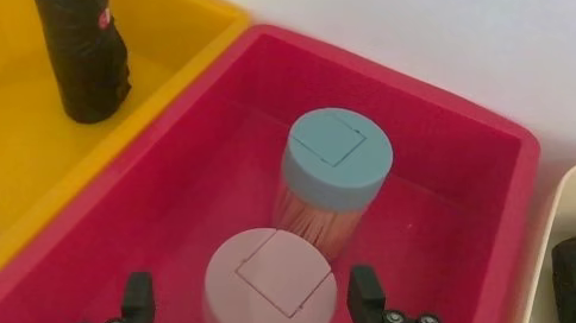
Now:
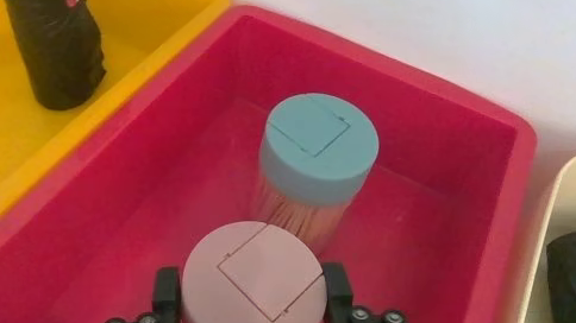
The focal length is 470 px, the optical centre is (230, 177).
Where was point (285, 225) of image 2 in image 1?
[305, 229]
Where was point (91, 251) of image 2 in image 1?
[123, 255]
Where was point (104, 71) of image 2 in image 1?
[129, 87]
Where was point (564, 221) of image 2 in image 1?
[567, 226]
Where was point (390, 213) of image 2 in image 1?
[403, 219]
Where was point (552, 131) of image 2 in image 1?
[555, 140]
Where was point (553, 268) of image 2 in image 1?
[558, 270]
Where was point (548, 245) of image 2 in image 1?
[552, 248]
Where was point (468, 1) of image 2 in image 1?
[474, 21]
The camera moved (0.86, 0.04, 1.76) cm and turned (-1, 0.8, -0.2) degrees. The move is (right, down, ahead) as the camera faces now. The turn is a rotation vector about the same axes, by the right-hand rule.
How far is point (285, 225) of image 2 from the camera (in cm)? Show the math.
Match in image 1: (305, 229)
Lens distortion: small
Without the rotation = (305, 229) rotated by (1, -0.8, 0.2) degrees = (298, 221)
Disparity in x = 298 − 285 = 13 px
Pixels from centre = 298 − 230 = 68 px
Depth = (focal length × move right − pixels from centre × move ahead) / disparity = (470 × 0.86 − 68 × 1.76) / 13 = (404.2 − 119.68) / 13 = 284.52 / 13 = 21.9 cm
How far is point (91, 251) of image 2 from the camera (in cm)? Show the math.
Match in image 1: (123, 255)
Lens distortion: small
Without the rotation = (123, 255) rotated by (1, -0.8, 0.2) degrees = (116, 246)
Disparity in x = 116 − 91 = 25 px
Pixels from centre = 116 − 230 = -114 px
Depth = (focal length × move right − pixels from centre × move ahead) / disparity = (470 × 0.86 − (-114) × 1.76) / 25 = (404.2 − (-200.64)) / 25 = 604.84 / 25 = 24.2 cm
